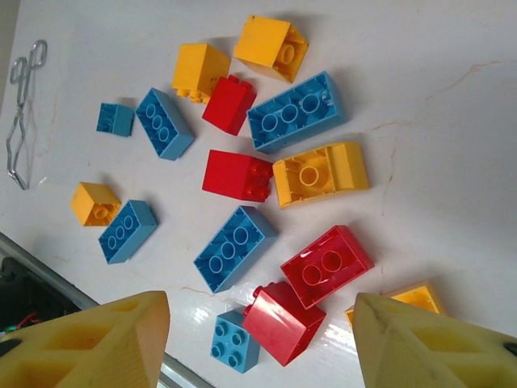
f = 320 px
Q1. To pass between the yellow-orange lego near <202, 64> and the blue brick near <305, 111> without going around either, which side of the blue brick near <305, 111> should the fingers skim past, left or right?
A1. left

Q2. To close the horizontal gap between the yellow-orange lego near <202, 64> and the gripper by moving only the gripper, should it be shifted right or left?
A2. left

